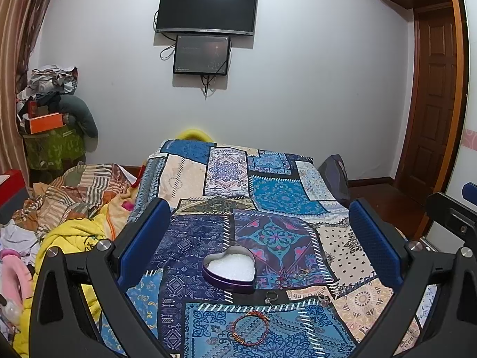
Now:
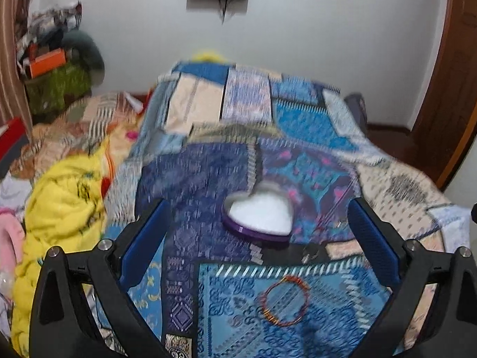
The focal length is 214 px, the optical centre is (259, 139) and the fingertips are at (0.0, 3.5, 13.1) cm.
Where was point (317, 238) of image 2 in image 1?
[279, 285]
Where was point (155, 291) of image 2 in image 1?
[153, 322]
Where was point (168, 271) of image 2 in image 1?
[162, 307]
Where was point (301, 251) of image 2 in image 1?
[264, 295]
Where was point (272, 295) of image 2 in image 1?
[240, 324]
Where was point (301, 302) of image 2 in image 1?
[262, 330]
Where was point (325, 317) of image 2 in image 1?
[282, 340]
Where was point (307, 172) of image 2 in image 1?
[271, 237]
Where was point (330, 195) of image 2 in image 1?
[291, 253]
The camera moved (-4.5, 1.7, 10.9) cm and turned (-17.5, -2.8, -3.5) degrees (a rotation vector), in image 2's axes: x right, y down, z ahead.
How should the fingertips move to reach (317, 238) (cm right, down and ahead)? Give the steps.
In image 1: (279, 285)
Lens distortion: too large to triangulate
Depth ≈ 28.8 cm
Right of the camera ≈ 8.6 cm
Down from the camera ≈ 14.8 cm
Offset = (right, down, depth) - fingertips = (8.6, 14.8, 28.8) - (0.0, 3.5, 13.1) = (8.6, 11.3, 15.7) cm
Between the fingers? no
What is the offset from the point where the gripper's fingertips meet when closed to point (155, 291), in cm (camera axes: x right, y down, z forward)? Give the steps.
In image 1: (153, 322)
Lens distortion: too large to triangulate
Depth ≈ 18.8 cm
Right of the camera ≈ -12.7 cm
Down from the camera ≈ 18.5 cm
Offset = (right, down, depth) - fingertips = (-12.7, 18.5, 18.8) - (0.0, 3.5, 13.1) = (-12.7, 15.0, 5.7) cm
Between the fingers? no
